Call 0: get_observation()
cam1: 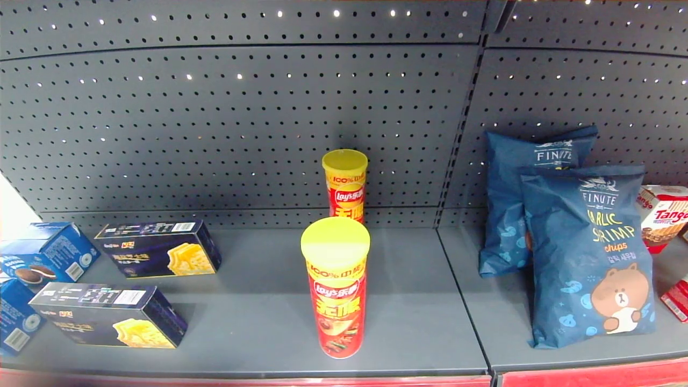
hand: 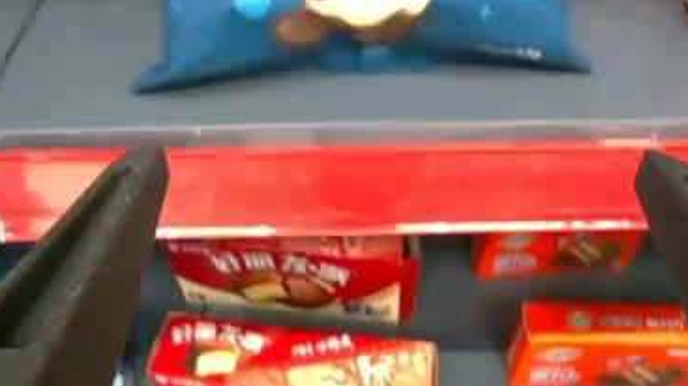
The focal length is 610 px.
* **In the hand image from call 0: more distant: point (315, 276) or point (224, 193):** point (315, 276)
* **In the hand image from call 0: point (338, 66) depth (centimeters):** 27.8
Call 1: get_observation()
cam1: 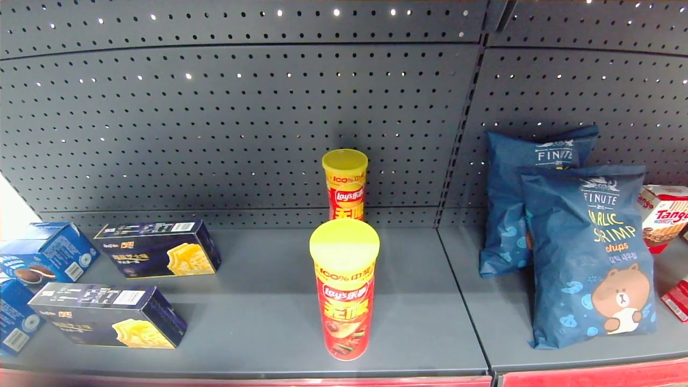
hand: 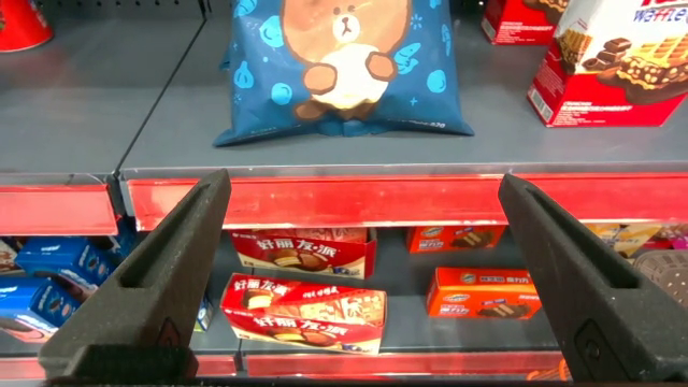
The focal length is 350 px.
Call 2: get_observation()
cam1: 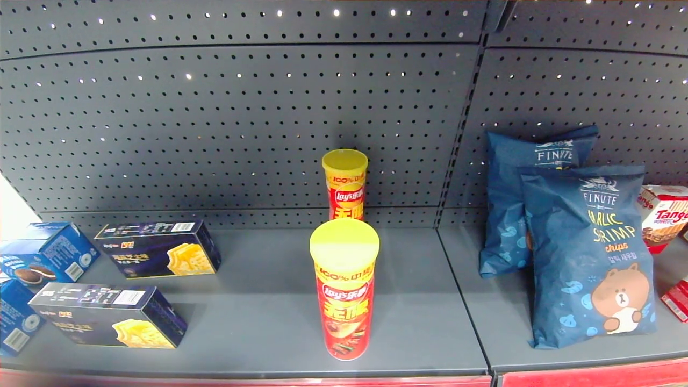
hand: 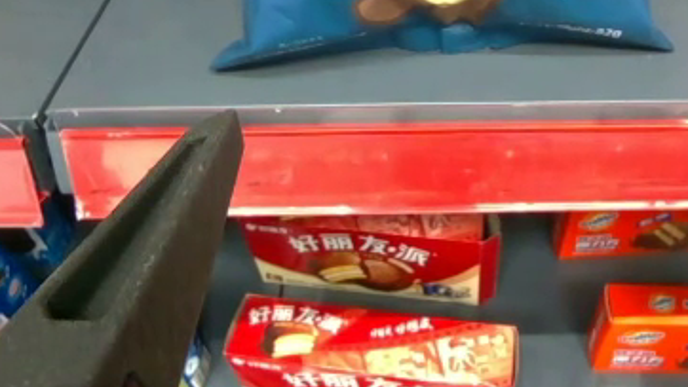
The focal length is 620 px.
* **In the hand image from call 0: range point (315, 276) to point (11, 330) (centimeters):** 53.1
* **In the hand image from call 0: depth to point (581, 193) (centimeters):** 27.5
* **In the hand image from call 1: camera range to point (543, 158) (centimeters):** 26.8
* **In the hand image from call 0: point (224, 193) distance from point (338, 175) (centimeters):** 5.0
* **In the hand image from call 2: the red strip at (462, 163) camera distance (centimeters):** 26.4
